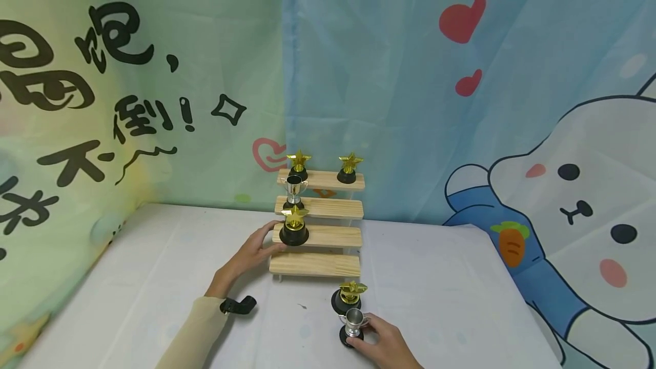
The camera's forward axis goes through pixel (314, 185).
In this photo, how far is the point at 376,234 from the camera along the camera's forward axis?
2.317 ft

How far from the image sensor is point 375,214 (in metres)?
0.734

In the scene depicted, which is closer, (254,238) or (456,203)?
(254,238)

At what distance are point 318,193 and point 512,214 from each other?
514 millimetres

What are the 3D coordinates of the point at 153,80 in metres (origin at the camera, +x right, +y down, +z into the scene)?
(-0.306, -0.222, 0.484)

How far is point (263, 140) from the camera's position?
58.1cm

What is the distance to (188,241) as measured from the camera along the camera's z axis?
645mm

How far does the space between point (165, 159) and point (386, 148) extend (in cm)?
52.8

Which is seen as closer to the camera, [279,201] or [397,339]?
[397,339]

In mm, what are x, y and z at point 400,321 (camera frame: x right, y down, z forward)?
(182, 322, 541)

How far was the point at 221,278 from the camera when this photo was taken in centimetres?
49.9

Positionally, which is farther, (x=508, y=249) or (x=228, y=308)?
(x=508, y=249)

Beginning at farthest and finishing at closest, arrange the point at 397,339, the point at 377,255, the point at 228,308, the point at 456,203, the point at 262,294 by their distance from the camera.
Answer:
1. the point at 456,203
2. the point at 377,255
3. the point at 262,294
4. the point at 228,308
5. the point at 397,339

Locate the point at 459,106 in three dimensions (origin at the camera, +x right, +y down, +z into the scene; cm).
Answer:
(28.2, -17.0, 49.6)

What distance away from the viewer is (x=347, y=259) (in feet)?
1.923

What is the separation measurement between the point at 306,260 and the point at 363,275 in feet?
0.503

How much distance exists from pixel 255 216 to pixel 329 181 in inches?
10.68

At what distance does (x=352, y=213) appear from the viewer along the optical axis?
0.589 metres

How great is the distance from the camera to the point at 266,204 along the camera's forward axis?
0.735 m

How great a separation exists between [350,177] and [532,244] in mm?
502

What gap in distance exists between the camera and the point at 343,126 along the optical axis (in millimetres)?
530

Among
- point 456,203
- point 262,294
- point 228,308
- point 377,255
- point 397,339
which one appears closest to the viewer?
point 397,339

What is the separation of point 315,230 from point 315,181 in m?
0.123
